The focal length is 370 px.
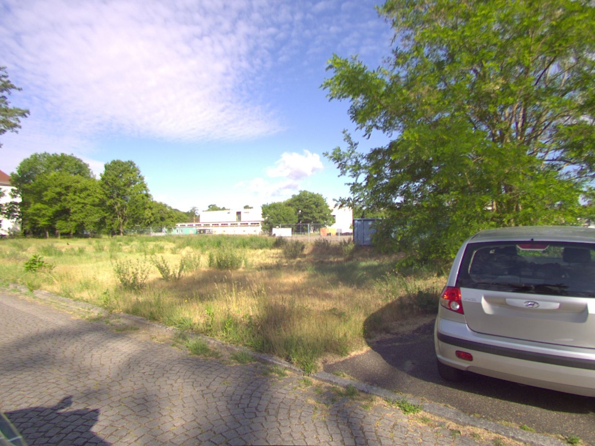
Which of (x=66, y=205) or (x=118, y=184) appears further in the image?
(x=66, y=205)

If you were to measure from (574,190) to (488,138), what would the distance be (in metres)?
1.68

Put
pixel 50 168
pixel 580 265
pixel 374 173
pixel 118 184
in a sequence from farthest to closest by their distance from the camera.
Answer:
pixel 50 168
pixel 118 184
pixel 374 173
pixel 580 265

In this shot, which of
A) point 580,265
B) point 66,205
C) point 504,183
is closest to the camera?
point 580,265

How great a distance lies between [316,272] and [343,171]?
302cm

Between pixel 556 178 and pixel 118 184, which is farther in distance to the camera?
pixel 118 184

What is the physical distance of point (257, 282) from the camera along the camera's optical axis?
32.2 ft

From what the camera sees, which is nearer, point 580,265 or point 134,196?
point 580,265

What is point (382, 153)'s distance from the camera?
1196cm

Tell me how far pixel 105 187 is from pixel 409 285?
51.0m

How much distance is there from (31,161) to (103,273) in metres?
80.5

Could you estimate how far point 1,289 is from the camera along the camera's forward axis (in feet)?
32.5

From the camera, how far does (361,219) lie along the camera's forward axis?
1981cm

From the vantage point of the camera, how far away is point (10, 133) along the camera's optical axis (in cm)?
5083

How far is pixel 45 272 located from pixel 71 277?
3.56 ft

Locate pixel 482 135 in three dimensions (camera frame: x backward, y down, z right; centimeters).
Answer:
(-702, -157, 340)

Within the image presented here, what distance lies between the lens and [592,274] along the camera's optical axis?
393 cm

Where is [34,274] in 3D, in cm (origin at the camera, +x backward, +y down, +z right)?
(-1097, 154, -805)

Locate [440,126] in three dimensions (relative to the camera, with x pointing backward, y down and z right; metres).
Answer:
(-6.66, -1.66, 2.50)

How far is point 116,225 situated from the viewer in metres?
50.7

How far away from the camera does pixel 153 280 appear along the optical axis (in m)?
11.0

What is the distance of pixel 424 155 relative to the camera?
762 cm

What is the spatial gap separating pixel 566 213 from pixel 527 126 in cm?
366
